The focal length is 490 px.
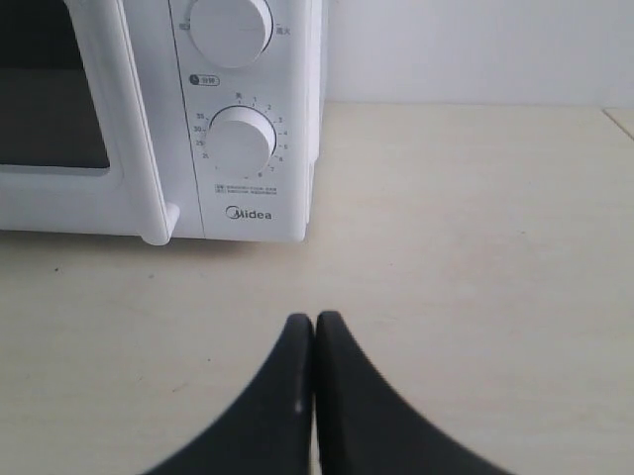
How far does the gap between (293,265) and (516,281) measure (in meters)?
0.173

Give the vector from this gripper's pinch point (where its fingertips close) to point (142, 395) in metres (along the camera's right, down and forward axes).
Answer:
(-0.103, 0.075, 0.174)

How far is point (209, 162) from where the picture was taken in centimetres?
34.0

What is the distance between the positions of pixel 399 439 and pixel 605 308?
0.355 m

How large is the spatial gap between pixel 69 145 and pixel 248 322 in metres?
0.178

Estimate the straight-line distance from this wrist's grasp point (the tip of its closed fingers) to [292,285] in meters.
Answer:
0.253

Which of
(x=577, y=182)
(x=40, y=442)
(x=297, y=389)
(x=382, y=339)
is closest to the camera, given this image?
(x=297, y=389)

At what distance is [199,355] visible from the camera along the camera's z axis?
0.318 metres

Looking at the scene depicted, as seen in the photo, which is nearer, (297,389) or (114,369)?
(297,389)

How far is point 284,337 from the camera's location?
0.324 ft

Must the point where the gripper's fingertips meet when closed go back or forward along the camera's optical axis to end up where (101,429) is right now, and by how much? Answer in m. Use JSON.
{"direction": "forward", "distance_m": 0.156}

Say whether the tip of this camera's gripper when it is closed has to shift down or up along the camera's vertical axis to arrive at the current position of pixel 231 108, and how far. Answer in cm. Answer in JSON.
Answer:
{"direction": "up", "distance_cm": 10.1}

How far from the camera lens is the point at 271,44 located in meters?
0.287

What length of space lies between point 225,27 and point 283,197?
0.126m

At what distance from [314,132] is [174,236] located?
13.8 centimetres

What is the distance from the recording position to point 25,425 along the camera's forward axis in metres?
0.278

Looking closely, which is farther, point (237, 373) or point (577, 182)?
point (577, 182)

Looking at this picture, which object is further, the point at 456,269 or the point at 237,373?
the point at 456,269

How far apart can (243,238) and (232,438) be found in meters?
0.321

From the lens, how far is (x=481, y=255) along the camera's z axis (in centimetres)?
40.3

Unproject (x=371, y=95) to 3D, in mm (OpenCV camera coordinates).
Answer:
(73, -156, 629)

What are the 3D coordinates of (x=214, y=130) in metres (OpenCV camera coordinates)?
(-0.064, -0.055, 0.312)

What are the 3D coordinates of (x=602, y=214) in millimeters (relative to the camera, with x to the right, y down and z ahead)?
(264, -2, 453)

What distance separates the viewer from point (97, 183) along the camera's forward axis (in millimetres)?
357

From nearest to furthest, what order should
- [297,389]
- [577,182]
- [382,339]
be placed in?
[297,389] → [382,339] → [577,182]

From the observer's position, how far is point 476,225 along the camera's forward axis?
437mm

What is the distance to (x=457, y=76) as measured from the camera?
1.994ft
